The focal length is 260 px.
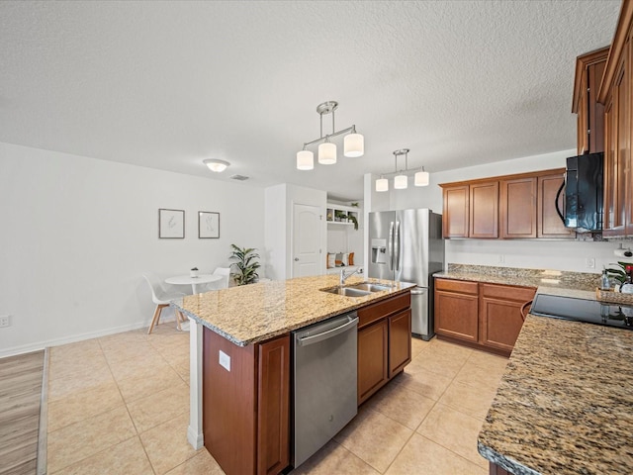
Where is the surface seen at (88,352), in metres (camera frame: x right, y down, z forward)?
(-2.66, 1.35, 3.10)

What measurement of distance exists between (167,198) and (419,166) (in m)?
3.89

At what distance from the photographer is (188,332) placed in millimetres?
3678

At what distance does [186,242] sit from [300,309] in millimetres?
3423

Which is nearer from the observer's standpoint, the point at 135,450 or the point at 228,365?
the point at 228,365

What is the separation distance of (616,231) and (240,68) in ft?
6.92

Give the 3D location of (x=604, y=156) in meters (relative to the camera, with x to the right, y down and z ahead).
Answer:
(1.37, -0.38, 1.26)

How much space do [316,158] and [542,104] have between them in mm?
2247

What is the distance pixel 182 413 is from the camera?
6.77ft

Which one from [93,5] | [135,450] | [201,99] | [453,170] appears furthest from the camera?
[453,170]

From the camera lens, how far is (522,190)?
3.13 m

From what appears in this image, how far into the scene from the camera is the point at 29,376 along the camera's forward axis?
258cm

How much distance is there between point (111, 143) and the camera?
9.86ft

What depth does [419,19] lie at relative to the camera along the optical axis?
131cm

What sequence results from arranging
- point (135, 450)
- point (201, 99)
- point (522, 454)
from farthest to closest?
point (201, 99)
point (135, 450)
point (522, 454)

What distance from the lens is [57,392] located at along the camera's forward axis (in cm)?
232

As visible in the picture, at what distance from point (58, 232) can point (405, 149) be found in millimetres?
4403

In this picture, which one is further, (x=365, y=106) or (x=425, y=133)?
(x=425, y=133)

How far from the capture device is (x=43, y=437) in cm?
180

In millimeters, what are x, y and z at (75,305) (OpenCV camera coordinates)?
(-3121, 878, 3434)

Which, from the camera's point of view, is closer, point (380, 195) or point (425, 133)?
point (425, 133)

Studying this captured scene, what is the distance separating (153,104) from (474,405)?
3560 millimetres

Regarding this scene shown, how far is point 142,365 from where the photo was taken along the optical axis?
280 centimetres
